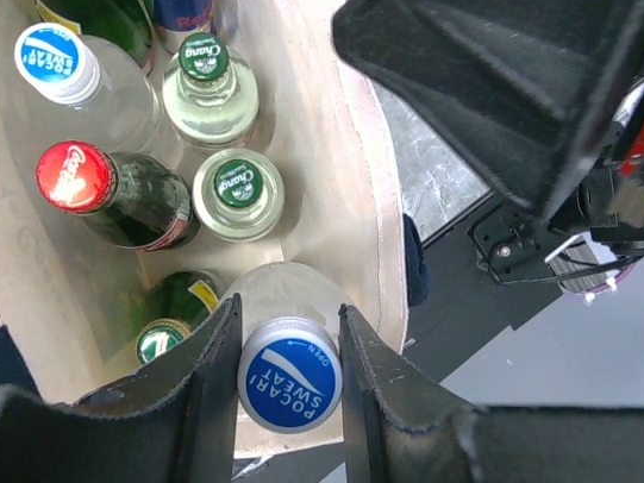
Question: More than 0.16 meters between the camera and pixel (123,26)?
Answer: Yes

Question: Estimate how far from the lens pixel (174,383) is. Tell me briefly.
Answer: Roughly 0.081 meters.

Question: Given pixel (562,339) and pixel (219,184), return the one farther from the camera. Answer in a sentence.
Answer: I think pixel (562,339).

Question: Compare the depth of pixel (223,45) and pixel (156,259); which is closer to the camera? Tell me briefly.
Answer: Should be pixel (223,45).

